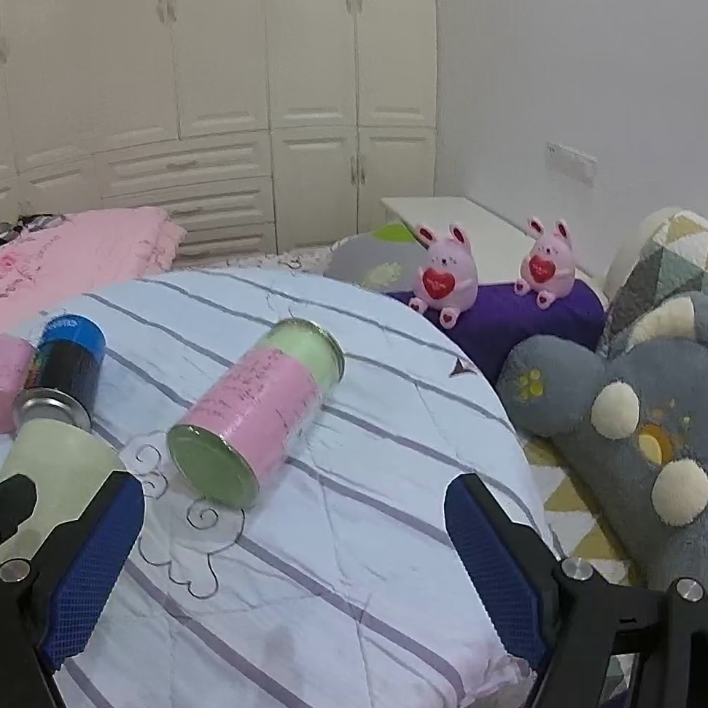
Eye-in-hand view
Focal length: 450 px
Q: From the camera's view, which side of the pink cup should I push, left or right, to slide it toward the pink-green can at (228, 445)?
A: left
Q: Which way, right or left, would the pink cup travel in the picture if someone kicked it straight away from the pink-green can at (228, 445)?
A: left
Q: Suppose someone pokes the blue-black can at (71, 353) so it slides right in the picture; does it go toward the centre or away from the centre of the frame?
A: toward the centre
